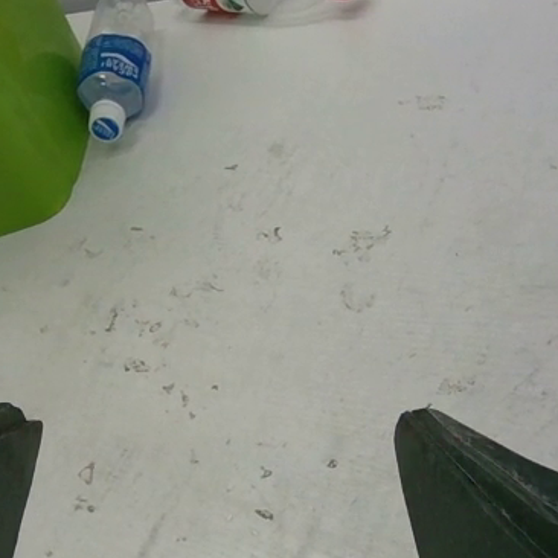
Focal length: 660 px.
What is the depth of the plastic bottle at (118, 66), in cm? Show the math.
Actual size ~ 6.3 cm
Edge pixels: (81, 60), (149, 71)
Apparent size = sqrt((149 - 81)**2 + (71 - 60)**2) = 69 px
Distance = focal length * actual size / apparent size = 660 * 6.3 / 69 = 60.3 cm
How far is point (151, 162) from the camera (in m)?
0.587
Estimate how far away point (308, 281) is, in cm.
43.7
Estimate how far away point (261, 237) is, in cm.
47.9
